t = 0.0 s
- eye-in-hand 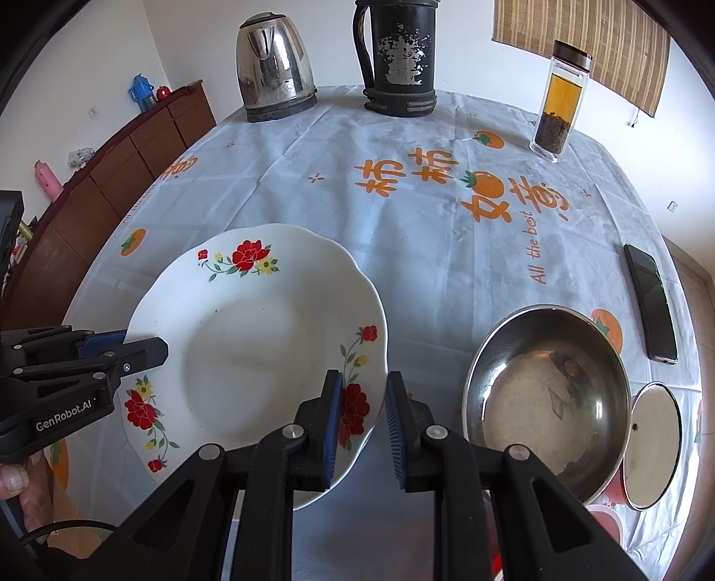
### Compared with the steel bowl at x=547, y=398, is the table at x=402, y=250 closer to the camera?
Nope.

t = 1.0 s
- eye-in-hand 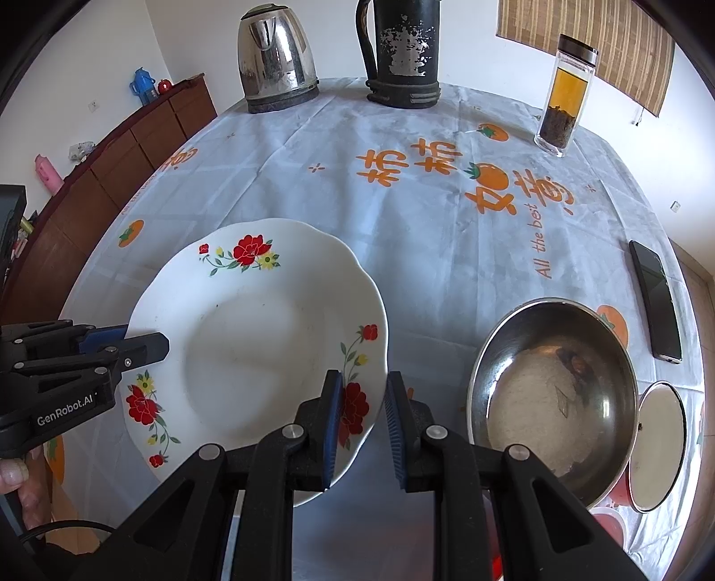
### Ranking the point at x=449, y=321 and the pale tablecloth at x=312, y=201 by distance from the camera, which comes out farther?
The more distant is the pale tablecloth at x=312, y=201.

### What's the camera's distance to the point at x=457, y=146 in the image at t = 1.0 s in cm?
31.0 cm.

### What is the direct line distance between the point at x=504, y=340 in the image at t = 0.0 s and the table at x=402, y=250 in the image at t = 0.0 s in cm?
~13.1 cm

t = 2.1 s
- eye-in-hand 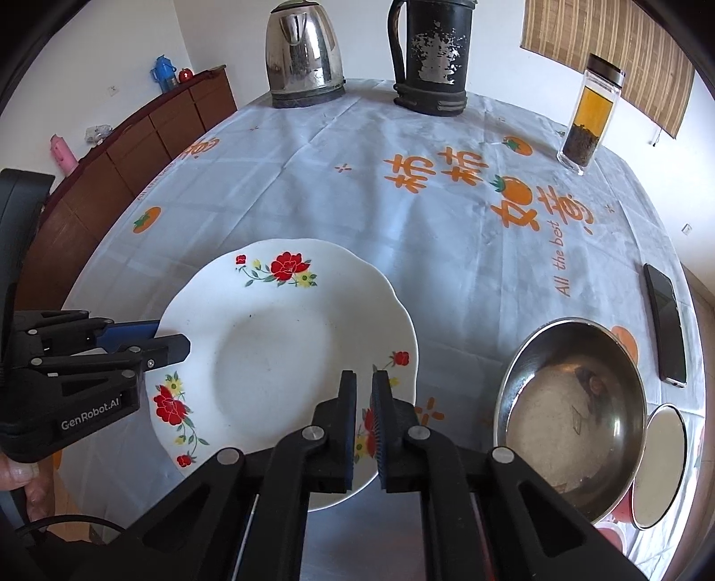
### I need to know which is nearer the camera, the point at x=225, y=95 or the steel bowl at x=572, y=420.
The steel bowl at x=572, y=420 is closer to the camera.

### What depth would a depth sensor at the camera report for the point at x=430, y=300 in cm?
It's about 20.8 cm away.

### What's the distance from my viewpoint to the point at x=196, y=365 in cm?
About 16.6 cm from the camera.

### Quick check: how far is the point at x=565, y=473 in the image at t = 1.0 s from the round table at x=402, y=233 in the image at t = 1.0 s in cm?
About 23.2 cm.

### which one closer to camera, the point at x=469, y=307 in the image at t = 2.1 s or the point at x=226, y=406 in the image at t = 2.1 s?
The point at x=226, y=406 in the image at t = 2.1 s is the nearer one.

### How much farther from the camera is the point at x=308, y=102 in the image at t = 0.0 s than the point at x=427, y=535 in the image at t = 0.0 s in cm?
That's about 31.1 cm.

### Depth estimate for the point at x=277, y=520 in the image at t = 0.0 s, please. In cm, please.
Depth: 4.4 cm.

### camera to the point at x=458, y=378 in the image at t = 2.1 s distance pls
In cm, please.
Looks like 17.8 cm.

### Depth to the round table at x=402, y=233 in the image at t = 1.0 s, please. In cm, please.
23.9 cm from the camera.

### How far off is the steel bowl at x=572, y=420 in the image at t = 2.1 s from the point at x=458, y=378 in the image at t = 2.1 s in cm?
Estimated: 9.7 cm.

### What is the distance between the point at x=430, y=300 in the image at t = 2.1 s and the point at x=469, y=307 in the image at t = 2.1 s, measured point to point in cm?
Looks like 3.2 cm.

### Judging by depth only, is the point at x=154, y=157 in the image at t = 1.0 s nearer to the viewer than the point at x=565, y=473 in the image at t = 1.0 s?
Nope.

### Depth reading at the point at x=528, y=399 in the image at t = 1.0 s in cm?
That's 14.9 cm.

